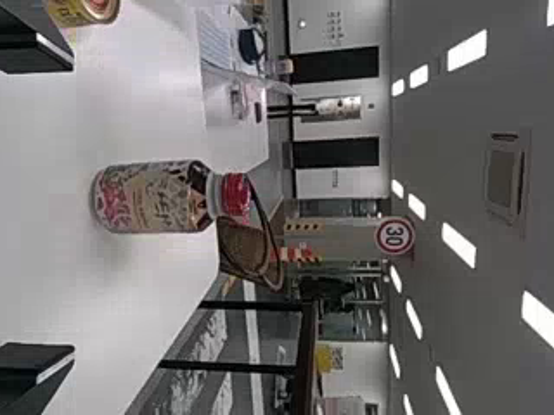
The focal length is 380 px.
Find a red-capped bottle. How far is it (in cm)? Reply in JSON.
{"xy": [163, 196], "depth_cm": 31.0}
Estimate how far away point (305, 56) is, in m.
8.440
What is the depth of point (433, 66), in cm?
572.0
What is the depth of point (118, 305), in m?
0.364
